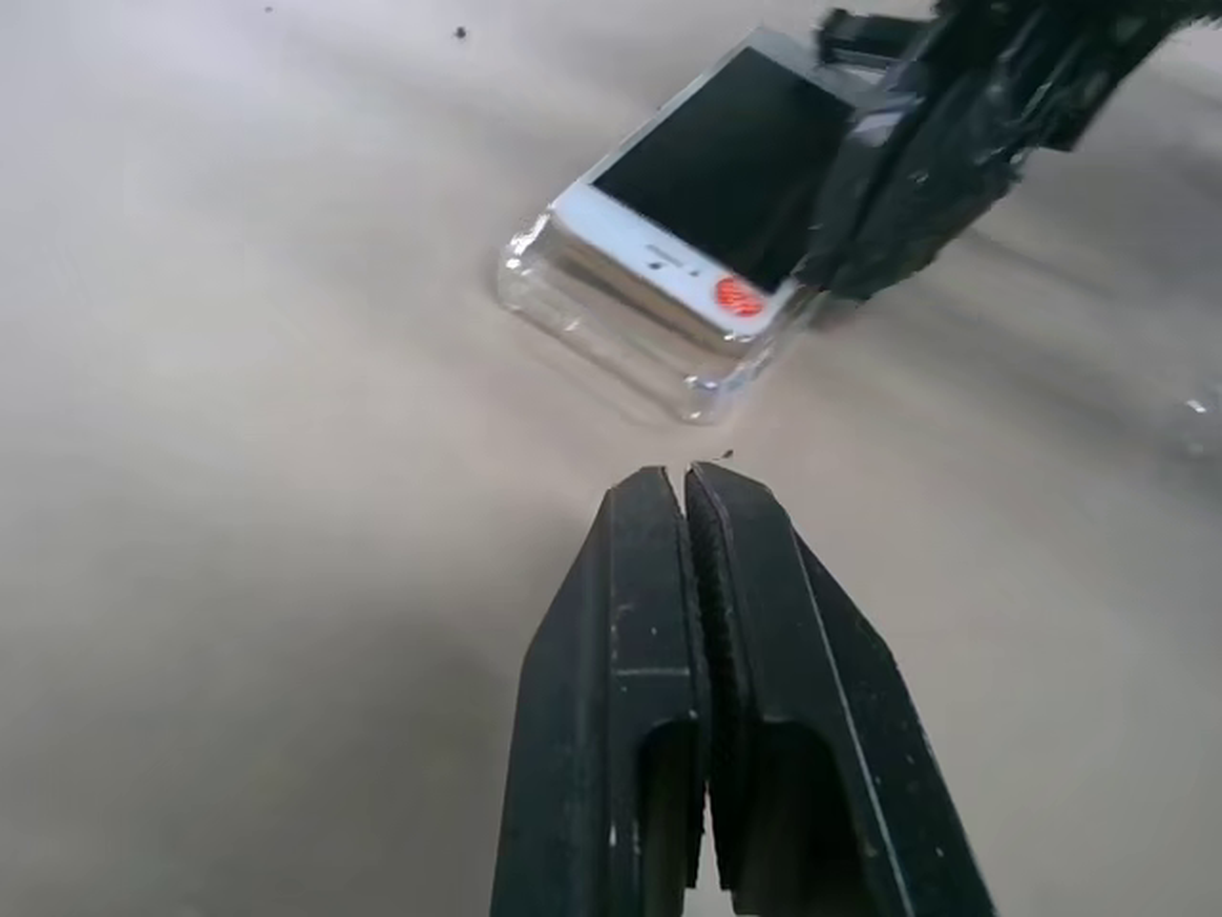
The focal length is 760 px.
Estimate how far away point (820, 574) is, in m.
0.070
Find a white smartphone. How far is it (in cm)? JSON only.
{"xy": [642, 218], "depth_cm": 15.8}
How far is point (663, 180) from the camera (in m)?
0.167
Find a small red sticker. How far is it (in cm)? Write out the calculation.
Pixel: (736, 297)
Endpoints: (717, 283), (756, 314)
Size in pixels = √((756 - 717)² + (314 - 283)²) = 50 px
Real size ≈ 1.0 cm
Depth = focal length · real size / size in pixels = 760 · 1.0 / 50 = 15.2 cm
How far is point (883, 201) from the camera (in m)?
0.145
